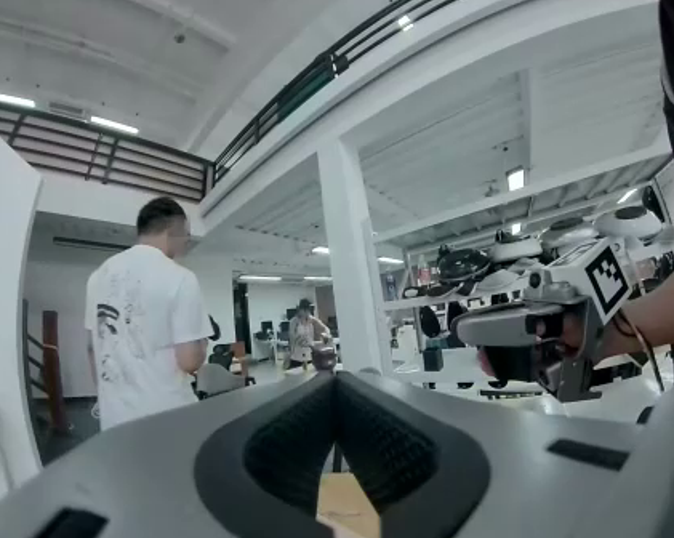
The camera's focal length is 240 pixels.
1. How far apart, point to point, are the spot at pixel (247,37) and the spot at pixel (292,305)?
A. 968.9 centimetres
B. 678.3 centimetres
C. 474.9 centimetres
B. 678.3 centimetres
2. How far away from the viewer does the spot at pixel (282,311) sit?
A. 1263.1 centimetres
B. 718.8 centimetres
B. 718.8 centimetres
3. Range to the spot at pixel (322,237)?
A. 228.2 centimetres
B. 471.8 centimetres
B. 471.8 centimetres
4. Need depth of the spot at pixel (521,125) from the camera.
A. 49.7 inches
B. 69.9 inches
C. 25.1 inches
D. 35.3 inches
B. 69.9 inches
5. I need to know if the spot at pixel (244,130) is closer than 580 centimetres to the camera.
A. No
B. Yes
B. Yes
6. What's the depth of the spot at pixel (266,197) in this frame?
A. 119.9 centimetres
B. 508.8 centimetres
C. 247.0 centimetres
C. 247.0 centimetres
